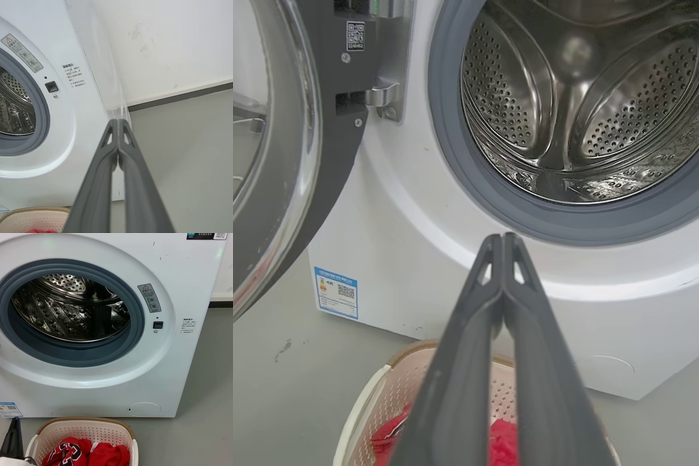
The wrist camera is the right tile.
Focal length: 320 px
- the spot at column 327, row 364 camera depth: 558 mm
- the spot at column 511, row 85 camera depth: 651 mm
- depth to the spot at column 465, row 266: 441 mm
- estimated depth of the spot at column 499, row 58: 626 mm
